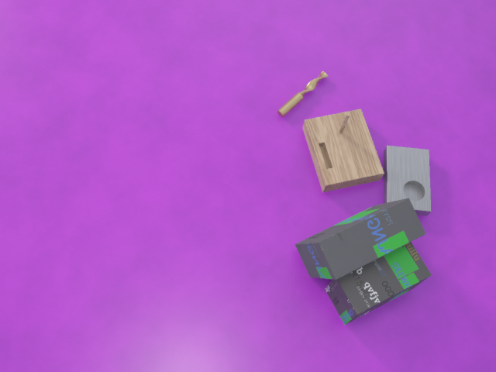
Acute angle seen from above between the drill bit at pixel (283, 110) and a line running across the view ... 46 degrees
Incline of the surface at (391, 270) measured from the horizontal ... 0 degrees
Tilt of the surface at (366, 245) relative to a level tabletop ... 17 degrees
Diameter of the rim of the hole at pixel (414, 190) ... 0.9 inches
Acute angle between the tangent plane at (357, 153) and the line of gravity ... 90 degrees
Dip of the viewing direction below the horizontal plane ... 67 degrees
